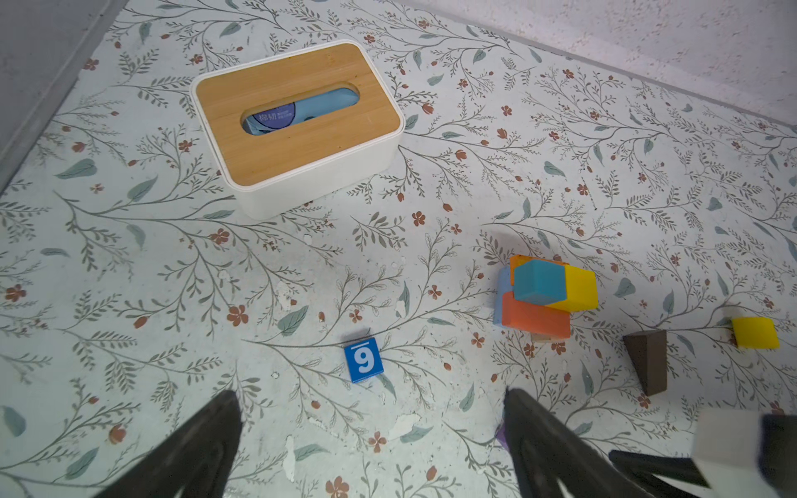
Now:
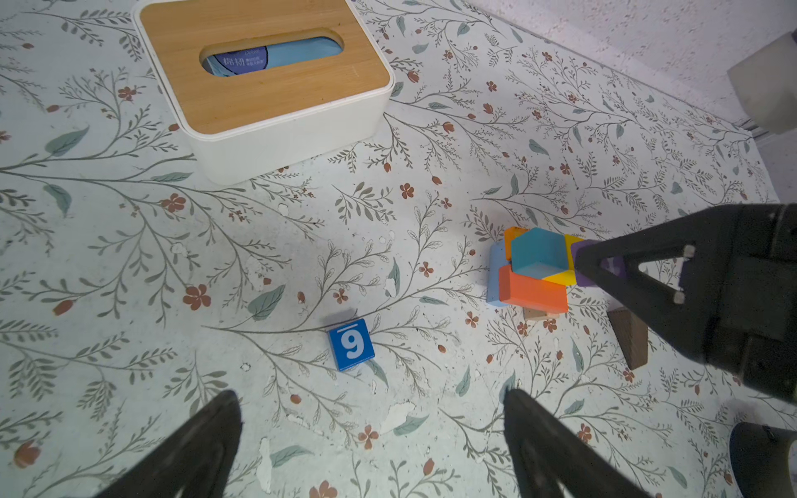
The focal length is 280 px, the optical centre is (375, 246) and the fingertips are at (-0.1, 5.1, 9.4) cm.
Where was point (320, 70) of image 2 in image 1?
[339, 121]
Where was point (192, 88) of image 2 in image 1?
[234, 147]
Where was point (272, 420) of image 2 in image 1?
[296, 421]
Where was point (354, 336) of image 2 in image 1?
[365, 353]
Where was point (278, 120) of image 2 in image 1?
[302, 170]
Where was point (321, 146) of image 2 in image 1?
[341, 182]
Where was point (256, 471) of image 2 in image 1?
[283, 463]
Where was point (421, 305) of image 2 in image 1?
[429, 325]
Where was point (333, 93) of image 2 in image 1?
[349, 140]
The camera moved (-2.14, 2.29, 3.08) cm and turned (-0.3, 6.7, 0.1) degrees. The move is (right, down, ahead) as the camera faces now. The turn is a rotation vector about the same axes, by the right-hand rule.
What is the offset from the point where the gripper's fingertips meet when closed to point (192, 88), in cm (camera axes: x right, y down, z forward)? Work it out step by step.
Same point in image 1: (234, 147)
Lens distortion: small
Without the rotation = (234, 147) rotated by (0.3, -6.7, -0.1) degrees = (190, 139)
Parallax in y = 139 - 88 = 51 px
Pixels from centre = 139 - 246 = -107 px
Depth = (focal length * move down - pixels from centre * move ahead) / parallax = (280 * 2.29 - (-107) * 3.08) / 51 = (641.2 - (-329.56)) / 51 = 970.76 / 51 = 19.0 cm
Right of the camera ~ -12.4 cm
Down from the camera ~ -10.1 cm
Offset = (right, down, depth) - fingertips = (-12.4, -10.1, 19.0) - (-0.1, 5.1, 9.4) = (-12.3, -15.2, 9.6) cm
Would the fingertips close on that exact spot? no
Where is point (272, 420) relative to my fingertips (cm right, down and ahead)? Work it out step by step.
Same point in image 1: (296, 421)
Lens distortion: small
Without the rotation = (296, 421) rotated by (0.3, -6.7, -0.1) degrees = (260, 426)
Parallax in x = 260 - 272 = -12 px
Pixels from centre = 260 - 375 = -115 px
Depth = (focal length * move right - pixels from centre * move ahead) / parallax = (280 * (-2.14) - (-115) * 3.08) / (-12) = (-599.2 - (-354.2)) / (-12) = -245 / (-12) = 20.4 cm
Right of the camera ~ -7.5 cm
Down from the camera ~ 11.9 cm
Offset = (right, down, depth) - fingertips = (-7.5, 11.9, 20.4) - (-0.1, 5.1, 9.4) = (-7.4, 6.8, 11.0) cm
Would the fingertips close on that exact spot? no
